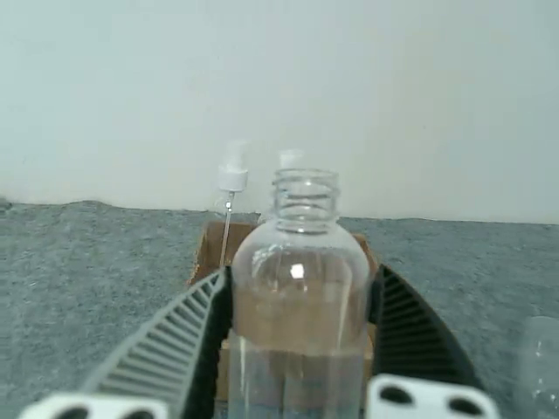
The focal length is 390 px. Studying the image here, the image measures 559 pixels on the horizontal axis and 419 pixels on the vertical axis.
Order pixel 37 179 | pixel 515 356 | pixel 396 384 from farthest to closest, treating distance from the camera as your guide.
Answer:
pixel 37 179
pixel 515 356
pixel 396 384

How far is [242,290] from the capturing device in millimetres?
121

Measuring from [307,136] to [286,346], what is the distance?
0.420m

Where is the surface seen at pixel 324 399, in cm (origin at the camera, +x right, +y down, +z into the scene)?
(1.4, 5.7, 11.9)

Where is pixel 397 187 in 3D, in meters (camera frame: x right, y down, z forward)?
(0.176, -0.033, 0.580)

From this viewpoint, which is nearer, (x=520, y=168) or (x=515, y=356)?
(x=515, y=356)

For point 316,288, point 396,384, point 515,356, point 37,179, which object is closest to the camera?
point 396,384

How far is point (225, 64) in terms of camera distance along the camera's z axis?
17.65 inches

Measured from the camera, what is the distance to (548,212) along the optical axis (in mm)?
649

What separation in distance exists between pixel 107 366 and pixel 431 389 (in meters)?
0.067

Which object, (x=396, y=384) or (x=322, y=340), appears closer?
(x=396, y=384)

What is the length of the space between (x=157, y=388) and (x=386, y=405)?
0.045 metres

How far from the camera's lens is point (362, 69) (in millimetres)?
478

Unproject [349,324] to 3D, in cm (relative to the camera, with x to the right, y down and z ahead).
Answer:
(2.1, 3.4, 11.6)

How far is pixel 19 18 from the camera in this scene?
1.276 feet

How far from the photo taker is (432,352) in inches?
3.41

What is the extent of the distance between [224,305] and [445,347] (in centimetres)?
6.1

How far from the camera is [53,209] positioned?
0.429 metres

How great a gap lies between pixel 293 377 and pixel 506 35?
0.522 m

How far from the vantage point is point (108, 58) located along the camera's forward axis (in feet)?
1.390

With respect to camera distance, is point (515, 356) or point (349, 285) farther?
point (515, 356)

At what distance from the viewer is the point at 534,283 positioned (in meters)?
0.459
